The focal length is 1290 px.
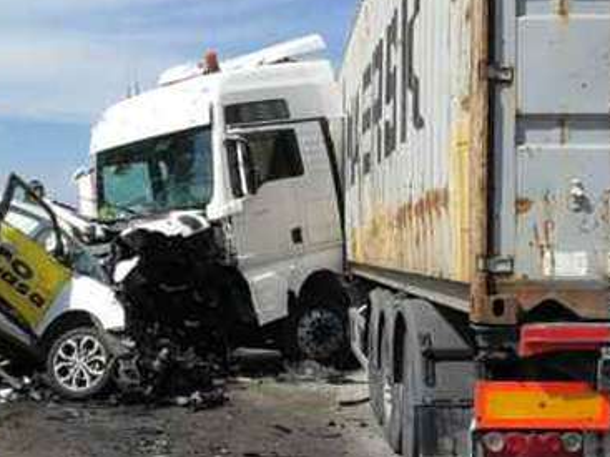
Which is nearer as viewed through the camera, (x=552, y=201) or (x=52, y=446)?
(x=552, y=201)

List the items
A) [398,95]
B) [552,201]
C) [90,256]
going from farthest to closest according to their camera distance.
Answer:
[90,256]
[398,95]
[552,201]

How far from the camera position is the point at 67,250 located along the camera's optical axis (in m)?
12.8

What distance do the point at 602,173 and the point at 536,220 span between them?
1.06ft

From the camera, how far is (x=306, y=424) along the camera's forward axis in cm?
1088

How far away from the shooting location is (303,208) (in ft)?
48.2

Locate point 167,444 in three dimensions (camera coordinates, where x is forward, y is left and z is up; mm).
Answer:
(9688, 1042, -1634)

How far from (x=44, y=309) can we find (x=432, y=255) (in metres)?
6.03

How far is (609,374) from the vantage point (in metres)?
5.29

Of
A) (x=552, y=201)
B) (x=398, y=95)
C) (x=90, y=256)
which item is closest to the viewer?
(x=552, y=201)

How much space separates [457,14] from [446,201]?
97 cm

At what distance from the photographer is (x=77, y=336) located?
468 inches

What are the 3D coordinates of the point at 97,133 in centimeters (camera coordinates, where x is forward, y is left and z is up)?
(1588, 257, 117)

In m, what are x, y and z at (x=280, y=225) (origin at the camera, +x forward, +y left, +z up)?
(14.49, 0.28, 0.04)

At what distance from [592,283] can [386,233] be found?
14.3 ft

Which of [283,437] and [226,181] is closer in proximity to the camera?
[283,437]

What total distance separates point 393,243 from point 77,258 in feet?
15.5

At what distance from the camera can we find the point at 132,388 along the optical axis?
1178cm

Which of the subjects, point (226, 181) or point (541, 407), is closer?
point (541, 407)

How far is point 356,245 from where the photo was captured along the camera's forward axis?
1264 centimetres

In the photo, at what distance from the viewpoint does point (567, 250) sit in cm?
533

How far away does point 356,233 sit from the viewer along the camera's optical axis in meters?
12.7

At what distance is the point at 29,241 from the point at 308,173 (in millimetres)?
3809
